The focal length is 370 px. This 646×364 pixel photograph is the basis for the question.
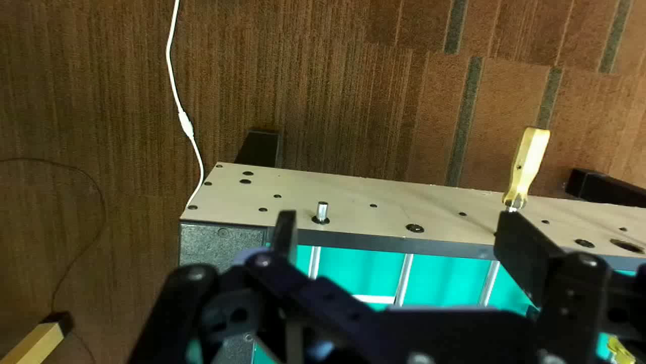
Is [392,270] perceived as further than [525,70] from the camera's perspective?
No

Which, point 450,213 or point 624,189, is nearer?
point 450,213

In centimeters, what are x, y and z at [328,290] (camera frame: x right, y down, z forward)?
(0.1, 2.7, 9.4)

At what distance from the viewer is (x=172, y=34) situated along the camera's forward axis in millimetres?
1239

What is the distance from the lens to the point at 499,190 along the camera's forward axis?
1.555m

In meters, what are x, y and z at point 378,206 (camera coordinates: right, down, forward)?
(0.091, 0.041, 0.646)

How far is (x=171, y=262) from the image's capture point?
1543 millimetres

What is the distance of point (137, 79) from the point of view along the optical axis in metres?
1.294

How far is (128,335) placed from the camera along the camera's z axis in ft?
5.384

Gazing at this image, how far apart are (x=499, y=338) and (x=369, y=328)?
0.032 metres

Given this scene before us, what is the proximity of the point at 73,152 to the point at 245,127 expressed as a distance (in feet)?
2.089

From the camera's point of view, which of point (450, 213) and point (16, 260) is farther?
point (16, 260)

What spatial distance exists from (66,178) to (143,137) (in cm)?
34.1

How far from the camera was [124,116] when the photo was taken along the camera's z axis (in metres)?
1.331

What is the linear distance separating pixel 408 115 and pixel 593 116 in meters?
0.774

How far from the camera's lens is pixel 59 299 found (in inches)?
61.27

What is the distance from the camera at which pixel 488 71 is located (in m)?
1.389

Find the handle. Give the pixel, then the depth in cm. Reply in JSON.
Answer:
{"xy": [528, 153], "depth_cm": 54.4}
